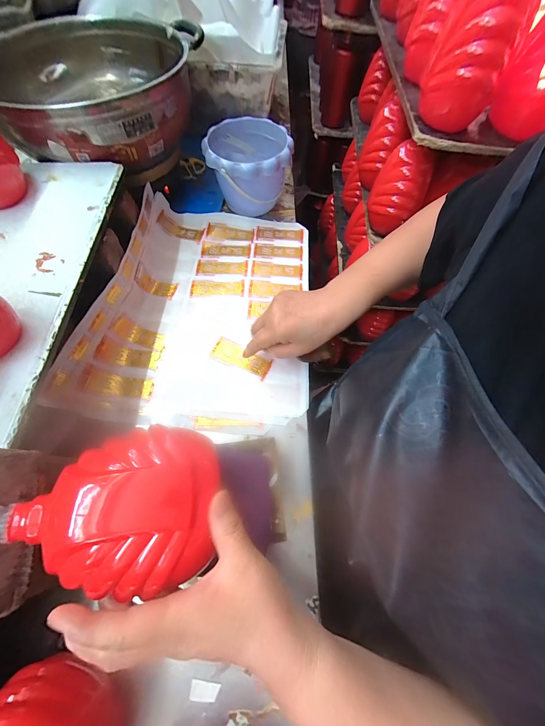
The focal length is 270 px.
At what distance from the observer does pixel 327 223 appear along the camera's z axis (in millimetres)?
1061

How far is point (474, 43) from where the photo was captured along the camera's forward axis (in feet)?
0.908

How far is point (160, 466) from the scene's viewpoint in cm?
21.9

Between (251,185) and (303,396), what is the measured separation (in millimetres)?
388

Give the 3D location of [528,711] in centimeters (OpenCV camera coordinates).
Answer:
(14.6, 19.9, 15.1)

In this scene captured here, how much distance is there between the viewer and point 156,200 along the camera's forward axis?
0.494 meters

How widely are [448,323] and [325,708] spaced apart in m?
0.283

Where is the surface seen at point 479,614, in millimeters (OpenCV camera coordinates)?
(130, 157, 166)

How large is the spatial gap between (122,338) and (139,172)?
0.979ft

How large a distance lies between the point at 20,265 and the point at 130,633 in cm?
38.8

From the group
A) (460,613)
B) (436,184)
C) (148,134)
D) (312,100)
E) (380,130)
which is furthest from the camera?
(312,100)

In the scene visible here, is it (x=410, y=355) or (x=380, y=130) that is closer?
(x=410, y=355)

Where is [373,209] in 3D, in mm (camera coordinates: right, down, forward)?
(190, -289, 500)

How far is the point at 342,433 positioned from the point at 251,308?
26.8 centimetres

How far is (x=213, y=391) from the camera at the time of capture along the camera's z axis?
1.275 feet

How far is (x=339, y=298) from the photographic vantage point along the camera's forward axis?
32.8cm

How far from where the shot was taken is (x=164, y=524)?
0.659 ft

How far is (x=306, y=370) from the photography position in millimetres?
402

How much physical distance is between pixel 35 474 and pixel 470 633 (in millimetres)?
357

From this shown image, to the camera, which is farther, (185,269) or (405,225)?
(185,269)

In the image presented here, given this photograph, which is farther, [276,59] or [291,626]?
[276,59]

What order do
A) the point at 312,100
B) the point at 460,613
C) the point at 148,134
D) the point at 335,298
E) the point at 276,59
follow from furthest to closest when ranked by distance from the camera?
the point at 312,100, the point at 276,59, the point at 148,134, the point at 335,298, the point at 460,613

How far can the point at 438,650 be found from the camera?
191 millimetres
